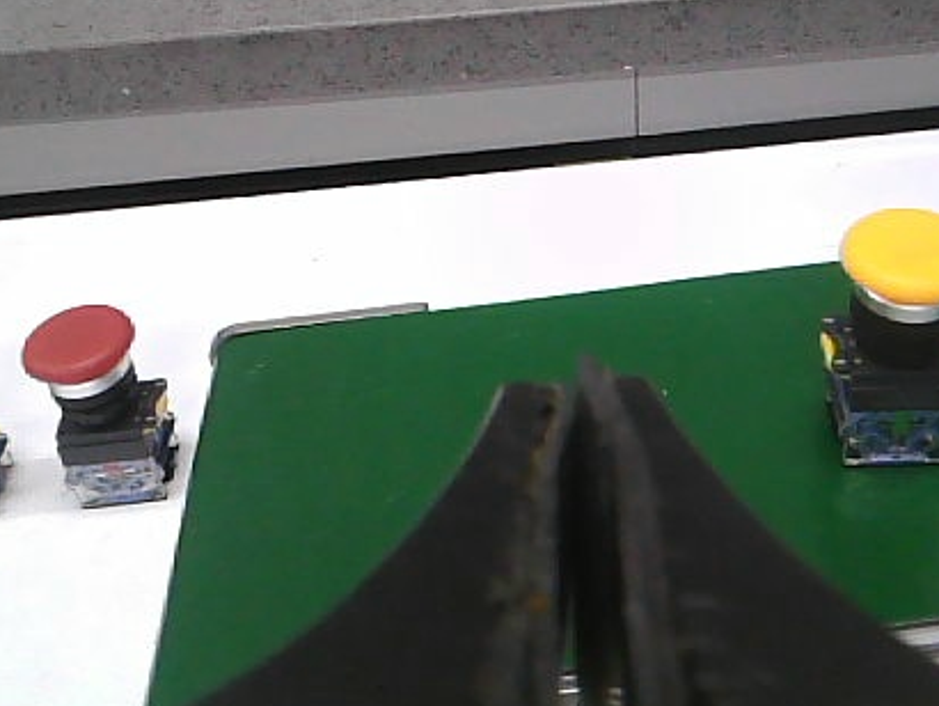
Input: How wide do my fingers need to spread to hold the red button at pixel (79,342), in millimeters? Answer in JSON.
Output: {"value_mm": 37}
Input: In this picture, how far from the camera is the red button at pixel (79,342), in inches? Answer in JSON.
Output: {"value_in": 16.0}
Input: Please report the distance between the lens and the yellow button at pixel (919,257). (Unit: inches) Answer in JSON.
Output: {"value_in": 12.5}
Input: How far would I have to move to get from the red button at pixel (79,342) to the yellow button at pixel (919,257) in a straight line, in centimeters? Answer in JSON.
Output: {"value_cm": 29.1}
